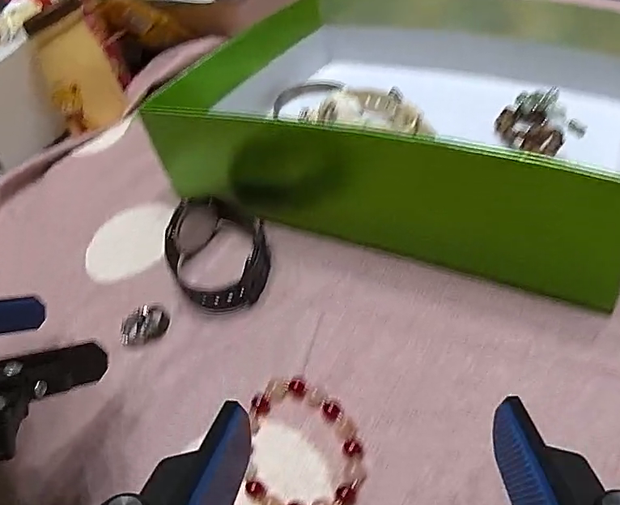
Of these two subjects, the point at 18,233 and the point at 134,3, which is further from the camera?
the point at 134,3

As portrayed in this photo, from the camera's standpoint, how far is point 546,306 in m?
0.20

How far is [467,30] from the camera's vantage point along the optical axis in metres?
0.34

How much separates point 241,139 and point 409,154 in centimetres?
9.3

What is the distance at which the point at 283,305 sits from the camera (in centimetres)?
24.4

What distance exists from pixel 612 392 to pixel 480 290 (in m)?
0.08

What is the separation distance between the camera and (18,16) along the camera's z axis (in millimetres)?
582

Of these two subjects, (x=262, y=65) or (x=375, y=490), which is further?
(x=262, y=65)

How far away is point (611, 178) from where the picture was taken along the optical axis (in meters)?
0.15

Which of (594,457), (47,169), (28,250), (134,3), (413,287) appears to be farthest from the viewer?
(134,3)

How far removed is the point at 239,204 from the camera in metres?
0.29

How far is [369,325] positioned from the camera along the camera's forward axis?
223mm

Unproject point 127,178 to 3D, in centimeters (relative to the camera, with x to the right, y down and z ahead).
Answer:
(-14.5, -5.9, 37.4)

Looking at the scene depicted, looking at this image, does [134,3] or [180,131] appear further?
[134,3]

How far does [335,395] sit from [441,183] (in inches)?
3.85

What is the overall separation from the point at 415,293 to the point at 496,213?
0.190ft

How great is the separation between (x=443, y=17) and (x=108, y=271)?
11.73 inches

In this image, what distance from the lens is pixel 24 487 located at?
0.20m

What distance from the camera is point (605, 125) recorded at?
28.6cm

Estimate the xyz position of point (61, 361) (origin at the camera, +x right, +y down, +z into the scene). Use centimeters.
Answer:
(-10.1, 4.2, 18.0)

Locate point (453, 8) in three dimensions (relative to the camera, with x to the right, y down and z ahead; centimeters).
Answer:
(10.2, -18.4, 33.1)

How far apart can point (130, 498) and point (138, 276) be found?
0.22 metres

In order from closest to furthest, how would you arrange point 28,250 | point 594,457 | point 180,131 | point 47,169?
point 594,457 < point 180,131 < point 28,250 < point 47,169
